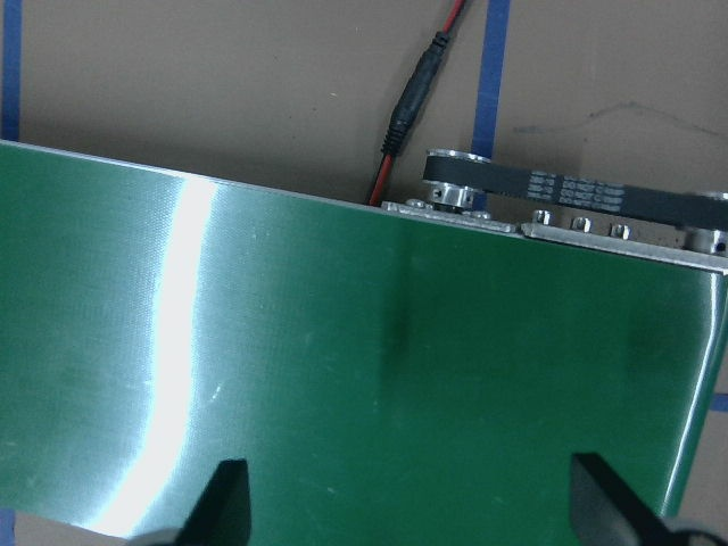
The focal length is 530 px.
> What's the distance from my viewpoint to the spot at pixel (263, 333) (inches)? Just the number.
7.9
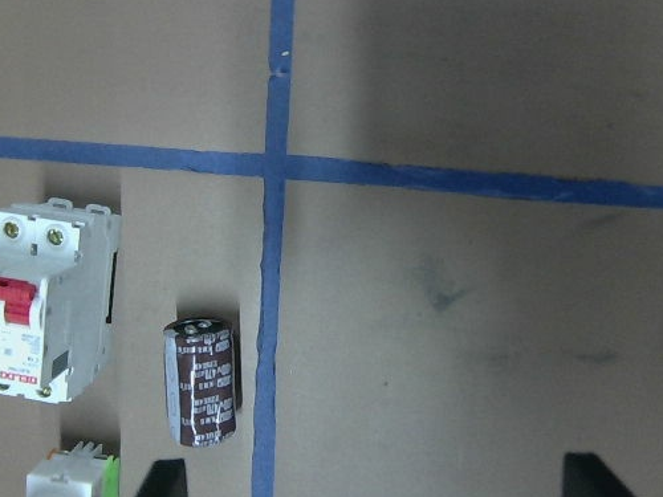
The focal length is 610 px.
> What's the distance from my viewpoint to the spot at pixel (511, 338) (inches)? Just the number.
11.2
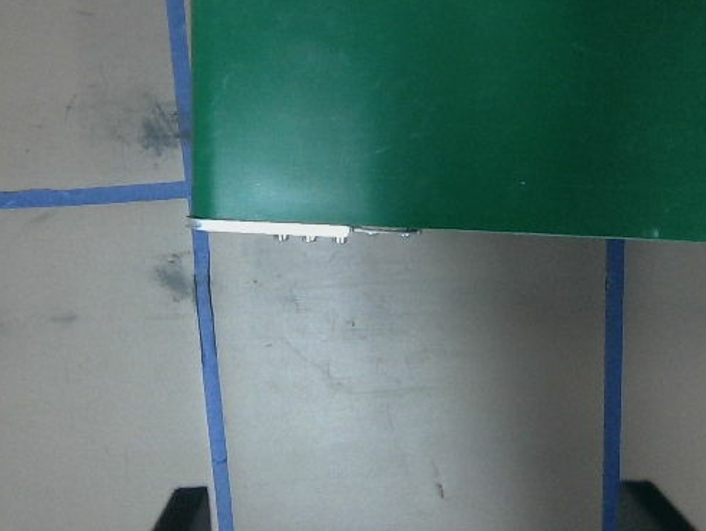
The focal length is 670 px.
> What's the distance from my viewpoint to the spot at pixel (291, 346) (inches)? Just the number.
16.1
